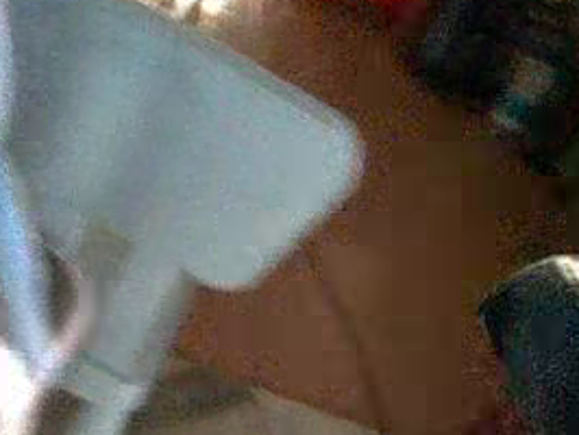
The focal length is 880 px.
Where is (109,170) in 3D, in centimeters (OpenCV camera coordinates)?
(-14.0, -3.5, 66.3)

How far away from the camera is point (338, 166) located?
637mm

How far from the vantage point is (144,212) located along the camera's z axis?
0.679m

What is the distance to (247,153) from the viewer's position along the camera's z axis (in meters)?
0.637

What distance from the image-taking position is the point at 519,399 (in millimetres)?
103

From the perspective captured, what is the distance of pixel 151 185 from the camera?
0.664m

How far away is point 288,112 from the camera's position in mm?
618

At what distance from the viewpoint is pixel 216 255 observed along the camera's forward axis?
0.694 meters

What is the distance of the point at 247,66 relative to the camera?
0.624 meters

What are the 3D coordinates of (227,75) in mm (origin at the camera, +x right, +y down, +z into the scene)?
(-45, -98, 607)

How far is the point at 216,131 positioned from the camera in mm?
631
